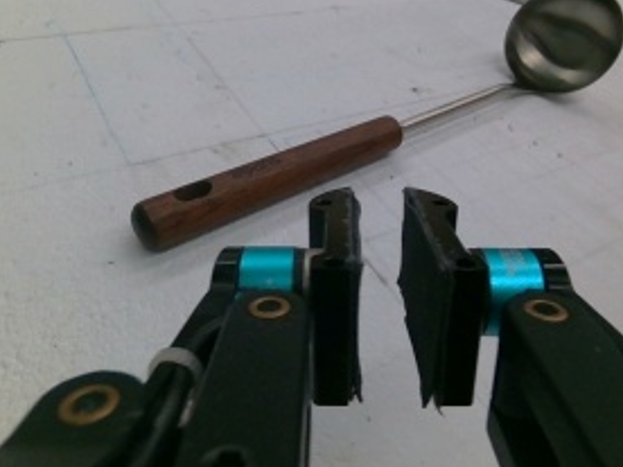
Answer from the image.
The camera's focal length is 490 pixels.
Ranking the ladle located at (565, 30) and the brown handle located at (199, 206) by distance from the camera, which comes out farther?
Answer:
The ladle
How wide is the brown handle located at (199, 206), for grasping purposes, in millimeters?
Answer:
18 mm
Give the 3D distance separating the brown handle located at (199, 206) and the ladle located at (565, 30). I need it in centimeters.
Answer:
25.1 cm
